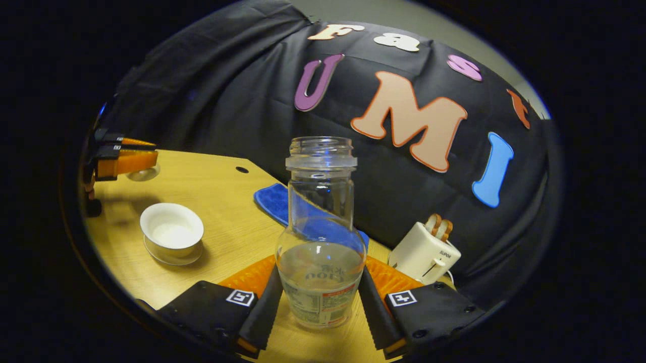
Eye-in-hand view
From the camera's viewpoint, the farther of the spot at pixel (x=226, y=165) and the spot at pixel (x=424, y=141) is the spot at pixel (x=226, y=165).
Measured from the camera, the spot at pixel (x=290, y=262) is 86 mm away.
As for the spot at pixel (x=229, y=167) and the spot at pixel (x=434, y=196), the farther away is the spot at pixel (x=229, y=167).
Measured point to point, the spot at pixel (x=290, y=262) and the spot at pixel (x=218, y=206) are 326 mm apart.
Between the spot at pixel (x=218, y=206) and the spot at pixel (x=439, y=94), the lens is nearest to the spot at pixel (x=218, y=206).
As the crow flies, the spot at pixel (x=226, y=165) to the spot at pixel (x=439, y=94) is 922 mm.
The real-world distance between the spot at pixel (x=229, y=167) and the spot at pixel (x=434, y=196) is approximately 790 mm.
